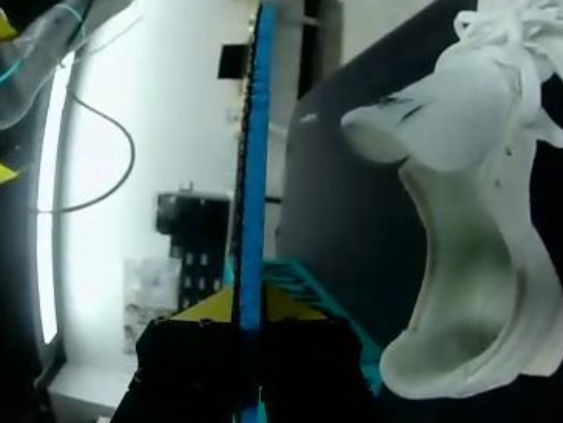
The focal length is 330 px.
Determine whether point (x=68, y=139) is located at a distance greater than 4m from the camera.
Nope.

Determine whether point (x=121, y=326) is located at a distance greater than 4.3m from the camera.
Nope.

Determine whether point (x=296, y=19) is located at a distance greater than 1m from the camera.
Yep.

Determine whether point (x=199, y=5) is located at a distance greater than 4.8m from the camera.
Nope.

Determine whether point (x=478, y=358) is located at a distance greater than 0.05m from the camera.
Yep.

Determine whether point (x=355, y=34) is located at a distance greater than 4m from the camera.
Nope.

